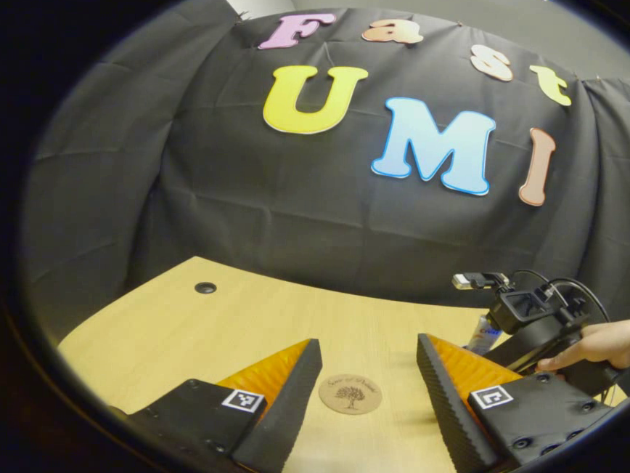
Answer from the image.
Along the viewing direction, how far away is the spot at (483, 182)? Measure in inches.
24.2 inches
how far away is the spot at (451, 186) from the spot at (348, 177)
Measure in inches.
13.5 inches
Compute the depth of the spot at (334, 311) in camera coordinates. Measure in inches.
23.1 inches
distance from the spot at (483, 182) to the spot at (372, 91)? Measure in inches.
21.2 inches
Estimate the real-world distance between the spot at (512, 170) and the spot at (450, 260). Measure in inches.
18.0 inches
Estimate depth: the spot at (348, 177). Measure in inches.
28.6 inches
